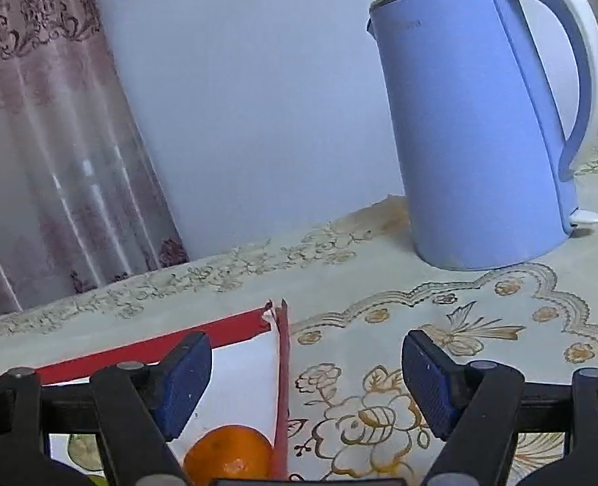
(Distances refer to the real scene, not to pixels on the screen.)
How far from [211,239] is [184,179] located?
0.595 feet

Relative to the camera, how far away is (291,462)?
24.6cm

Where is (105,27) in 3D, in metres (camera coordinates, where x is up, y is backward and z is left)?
(0.594, -1.228, 0.543)

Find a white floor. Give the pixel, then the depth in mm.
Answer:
(243, 391), 317 mm

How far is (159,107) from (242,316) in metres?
1.050

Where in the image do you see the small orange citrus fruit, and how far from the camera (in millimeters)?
(227, 453), 215 millimeters

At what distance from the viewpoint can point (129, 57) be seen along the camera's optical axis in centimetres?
123.3

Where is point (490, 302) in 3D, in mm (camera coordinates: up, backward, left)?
(-42, -330, -133)

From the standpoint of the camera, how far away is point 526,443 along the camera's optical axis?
0.184 m

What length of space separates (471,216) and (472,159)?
4.5 cm

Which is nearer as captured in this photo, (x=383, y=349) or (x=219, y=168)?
(x=383, y=349)

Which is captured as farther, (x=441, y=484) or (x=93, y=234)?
(x=93, y=234)

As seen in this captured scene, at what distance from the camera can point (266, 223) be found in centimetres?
125.2

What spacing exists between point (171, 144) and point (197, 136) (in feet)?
0.322

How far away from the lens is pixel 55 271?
1105 mm

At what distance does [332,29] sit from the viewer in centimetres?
97.2

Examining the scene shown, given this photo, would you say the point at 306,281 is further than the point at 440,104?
Yes

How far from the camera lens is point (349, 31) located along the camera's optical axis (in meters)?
0.959

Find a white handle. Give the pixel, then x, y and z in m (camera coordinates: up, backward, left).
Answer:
(597,55), at (0.129, -0.288, -0.209)

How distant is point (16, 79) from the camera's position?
42.18 inches
